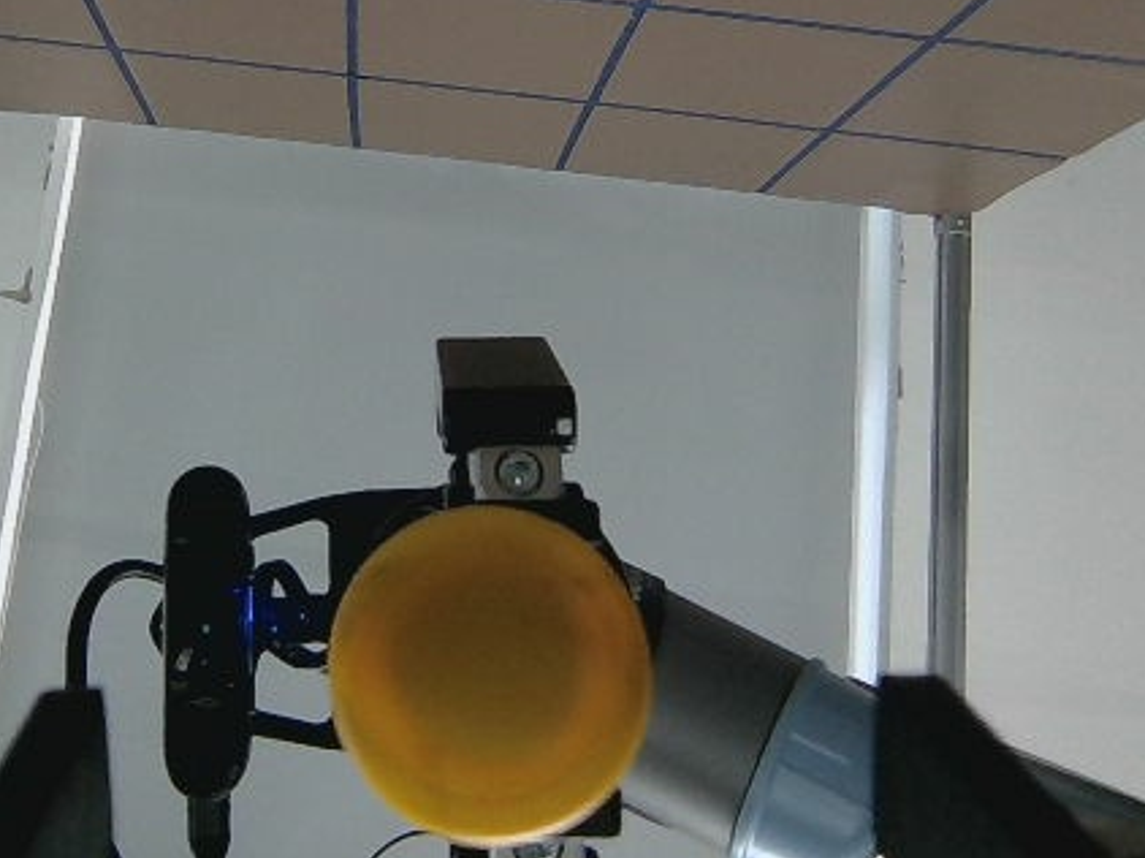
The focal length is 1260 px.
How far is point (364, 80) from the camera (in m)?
1.264
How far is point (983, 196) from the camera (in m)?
1.421
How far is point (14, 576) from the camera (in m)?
2.367
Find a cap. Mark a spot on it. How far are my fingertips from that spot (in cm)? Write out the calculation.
Where the fingertips would meet: at (483, 710), depth ≈ 16.0 cm
Cap: at (489, 655), depth ≈ 15.2 cm
Forward = object depth - fingertip depth = 15.2 - 16.0 = -0.8 cm
Right of the fingertips ≈ 0.0 cm
Down from the fingertips ≈ -0.9 cm
Straight-line distance = √(forward² + right² + down²) = √((-0.8)² + 0.0² + (-0.9)²) = 1.2 cm
